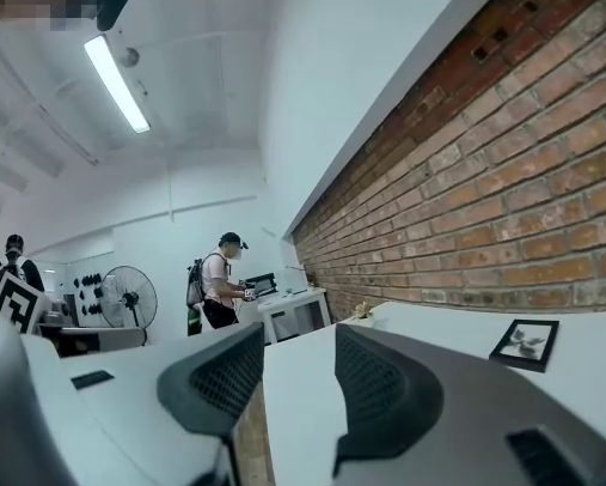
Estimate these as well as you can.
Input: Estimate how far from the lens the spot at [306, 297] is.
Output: approximately 1.50 metres
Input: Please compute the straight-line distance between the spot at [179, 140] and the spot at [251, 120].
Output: approximately 1.16 metres
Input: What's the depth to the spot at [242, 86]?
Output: approximately 1.63 metres
